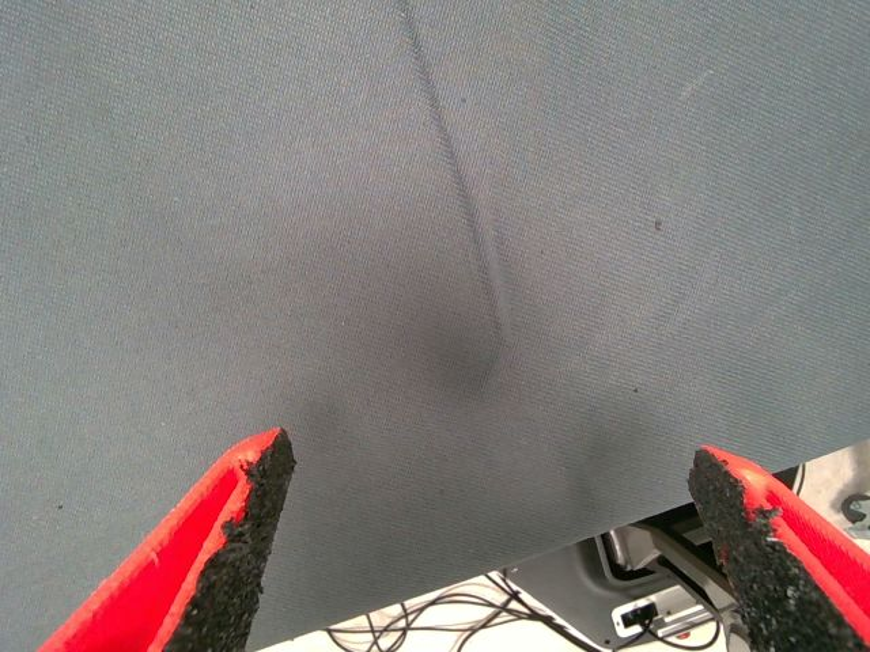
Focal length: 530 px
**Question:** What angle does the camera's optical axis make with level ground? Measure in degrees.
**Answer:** 78 deg.

